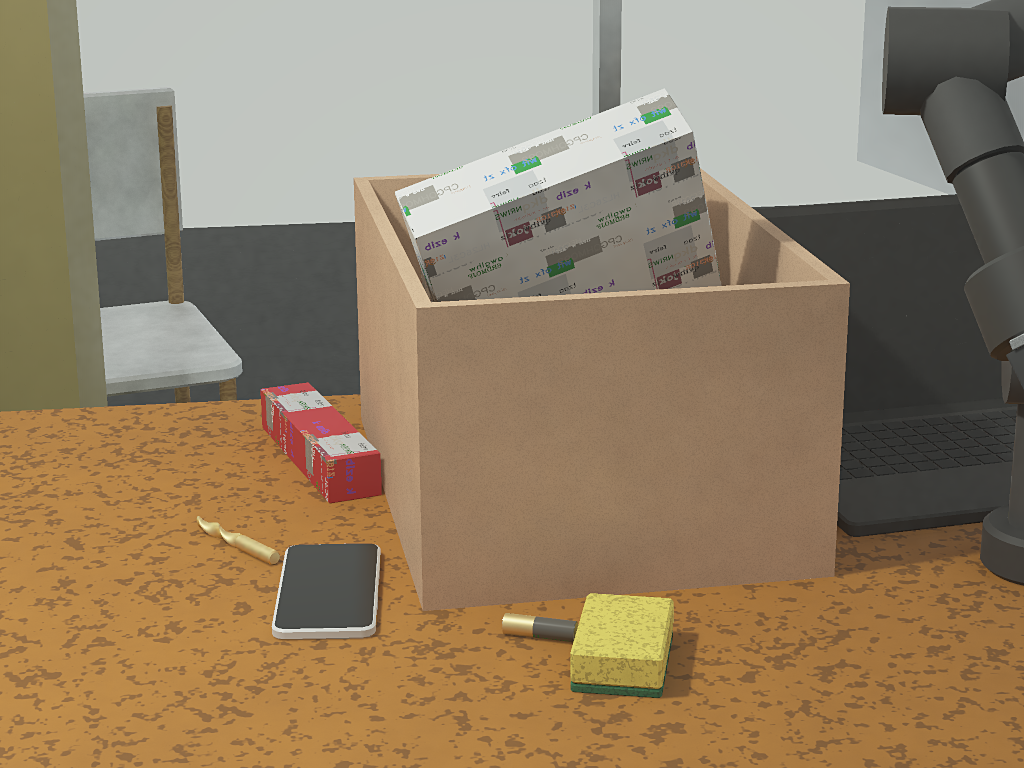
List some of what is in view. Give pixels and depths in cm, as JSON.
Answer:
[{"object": "sponge", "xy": [622, 646], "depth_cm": 121.6}, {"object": "battery", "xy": [539, 627], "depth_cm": 128.5}]

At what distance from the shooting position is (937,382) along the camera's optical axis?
5.501ft

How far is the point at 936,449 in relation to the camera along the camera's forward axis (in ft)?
5.224

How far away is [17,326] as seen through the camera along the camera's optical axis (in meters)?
2.374

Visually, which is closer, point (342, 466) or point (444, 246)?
point (444, 246)

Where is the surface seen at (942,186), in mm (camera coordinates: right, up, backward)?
(1419, 651, -6310)

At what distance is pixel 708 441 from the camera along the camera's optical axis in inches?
52.45

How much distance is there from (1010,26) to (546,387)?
0.384 meters

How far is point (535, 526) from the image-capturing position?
1.329 metres

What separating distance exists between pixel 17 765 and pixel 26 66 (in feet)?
4.332

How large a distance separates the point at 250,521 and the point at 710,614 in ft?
1.248

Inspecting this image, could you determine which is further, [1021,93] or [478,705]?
[1021,93]

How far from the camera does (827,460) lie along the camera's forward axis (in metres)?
1.354

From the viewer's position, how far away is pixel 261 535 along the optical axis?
57.53 inches

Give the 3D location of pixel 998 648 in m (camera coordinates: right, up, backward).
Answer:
(0.324, -0.176, -1.275)

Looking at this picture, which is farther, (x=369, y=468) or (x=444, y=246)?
(x=369, y=468)

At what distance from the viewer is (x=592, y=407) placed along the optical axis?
51.51 inches

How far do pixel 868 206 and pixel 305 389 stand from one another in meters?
0.515
